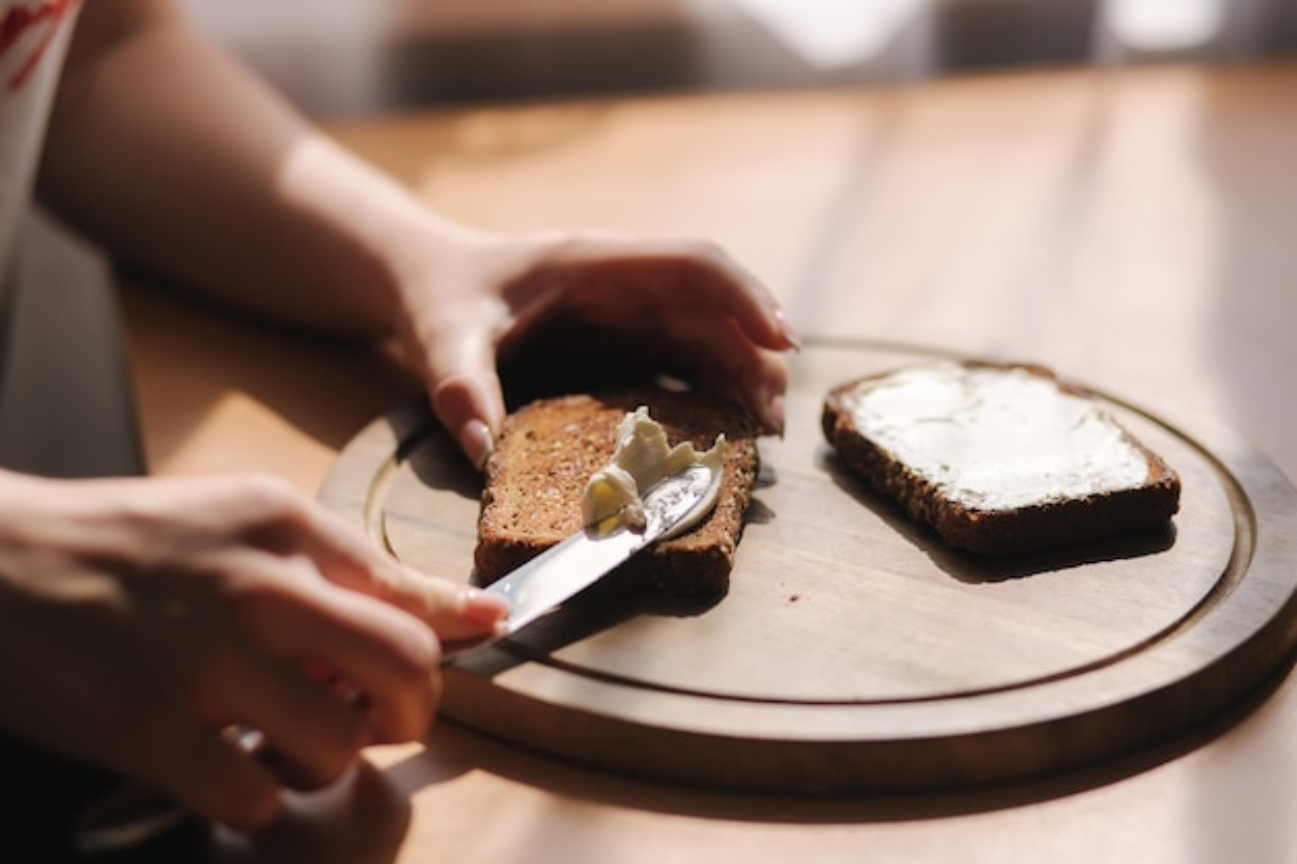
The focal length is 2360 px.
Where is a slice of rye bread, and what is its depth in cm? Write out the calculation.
Position in the image: (1016, 463)
Edges: (821, 421), (1177, 500)
Apparent size = sqrt((1177 - 821)**2 + (500 - 421)**2) = 365 px
Actual size ~ 10.5 cm
Depth = focal length * actual size / apparent size = 2360 * 10.5 / 365 = 67.9 cm
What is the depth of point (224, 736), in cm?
57.6
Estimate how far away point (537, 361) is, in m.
0.797
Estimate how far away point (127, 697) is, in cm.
55.8
